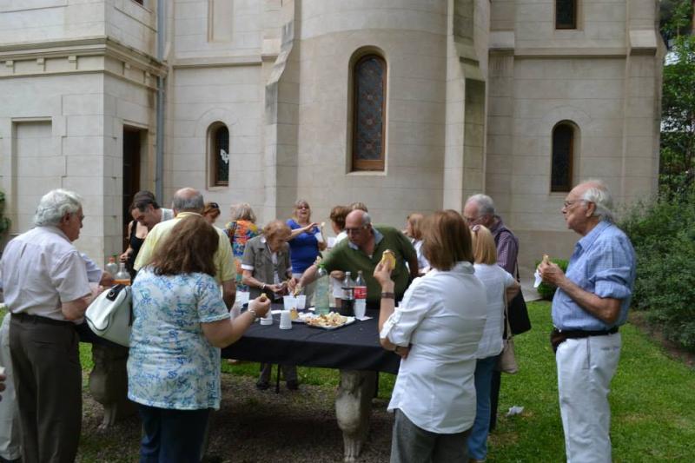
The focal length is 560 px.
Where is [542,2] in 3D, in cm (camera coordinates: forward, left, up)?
(1433, -498, 585)

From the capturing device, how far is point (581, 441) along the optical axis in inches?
133

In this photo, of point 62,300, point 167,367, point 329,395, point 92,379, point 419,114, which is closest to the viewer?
point 167,367

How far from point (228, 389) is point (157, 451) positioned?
2.98 metres

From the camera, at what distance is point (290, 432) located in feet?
16.9

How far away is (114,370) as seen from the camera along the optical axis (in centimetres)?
514

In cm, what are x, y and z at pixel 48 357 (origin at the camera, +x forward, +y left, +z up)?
(379, 202, -85)

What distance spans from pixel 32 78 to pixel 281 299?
1019 centimetres

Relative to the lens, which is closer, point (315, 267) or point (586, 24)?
point (315, 267)

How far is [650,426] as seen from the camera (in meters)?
5.32

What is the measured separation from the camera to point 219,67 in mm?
14594

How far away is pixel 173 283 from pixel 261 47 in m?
12.4

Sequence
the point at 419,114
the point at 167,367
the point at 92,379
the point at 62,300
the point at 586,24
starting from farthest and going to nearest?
the point at 586,24
the point at 419,114
the point at 92,379
the point at 62,300
the point at 167,367

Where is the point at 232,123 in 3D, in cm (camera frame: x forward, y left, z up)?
(1451, 297, 278)

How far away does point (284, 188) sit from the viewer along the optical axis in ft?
39.8

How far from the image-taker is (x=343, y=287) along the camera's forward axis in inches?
195

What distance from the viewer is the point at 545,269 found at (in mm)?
3504

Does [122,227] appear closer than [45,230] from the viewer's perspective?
No

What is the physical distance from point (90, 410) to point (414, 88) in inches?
335

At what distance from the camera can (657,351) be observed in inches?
322

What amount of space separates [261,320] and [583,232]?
8.53 ft

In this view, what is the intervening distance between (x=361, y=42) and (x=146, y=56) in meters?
5.68

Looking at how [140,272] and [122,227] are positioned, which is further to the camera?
[122,227]
